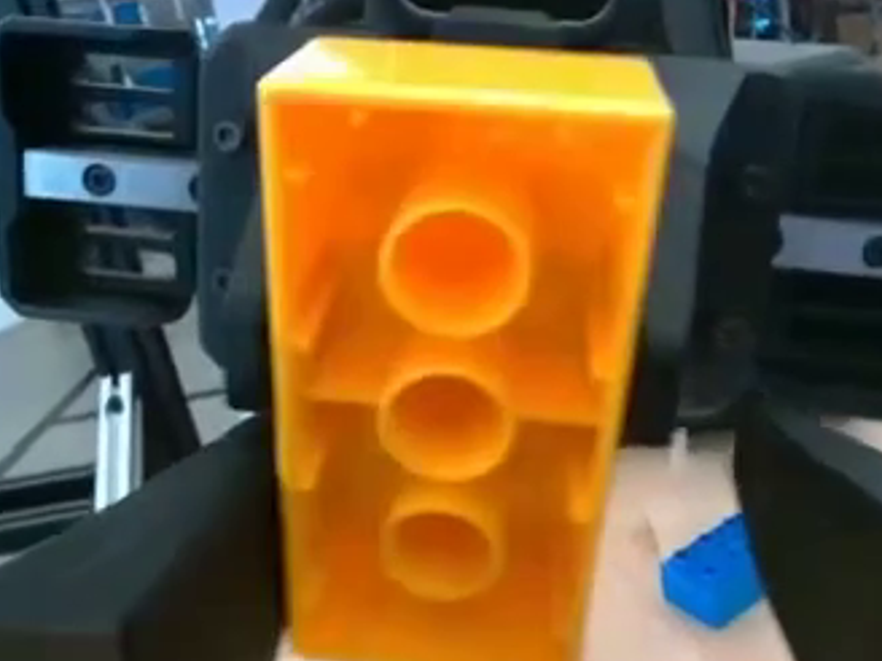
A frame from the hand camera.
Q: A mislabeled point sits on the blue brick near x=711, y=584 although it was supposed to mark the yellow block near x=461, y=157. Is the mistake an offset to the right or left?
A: right
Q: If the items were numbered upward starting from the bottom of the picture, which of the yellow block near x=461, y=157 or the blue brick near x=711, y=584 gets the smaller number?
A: the blue brick
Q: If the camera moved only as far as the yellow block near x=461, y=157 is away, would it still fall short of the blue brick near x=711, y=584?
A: yes
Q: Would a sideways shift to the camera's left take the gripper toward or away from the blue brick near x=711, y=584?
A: away from
